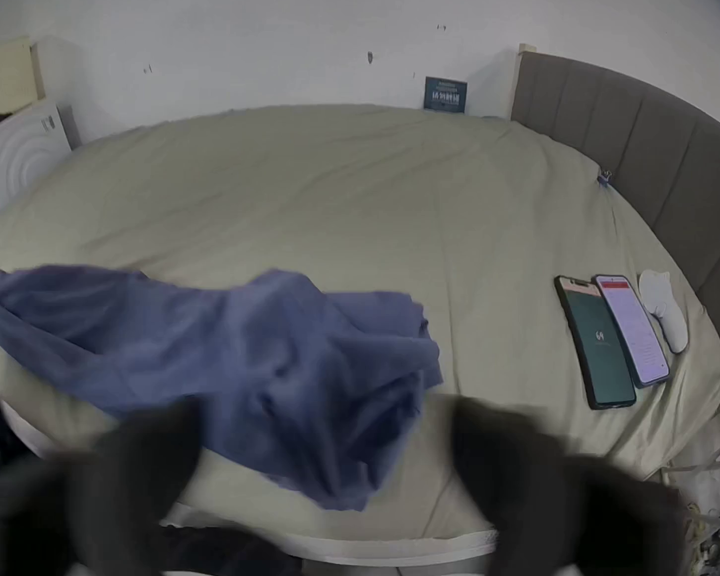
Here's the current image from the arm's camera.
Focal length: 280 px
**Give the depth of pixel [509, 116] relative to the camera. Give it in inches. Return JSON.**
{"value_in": 36.9}

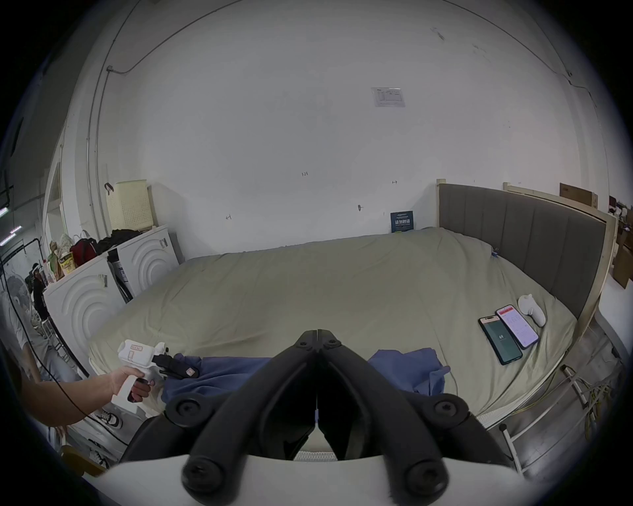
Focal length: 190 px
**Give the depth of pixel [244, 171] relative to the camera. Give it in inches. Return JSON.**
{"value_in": 47.5}

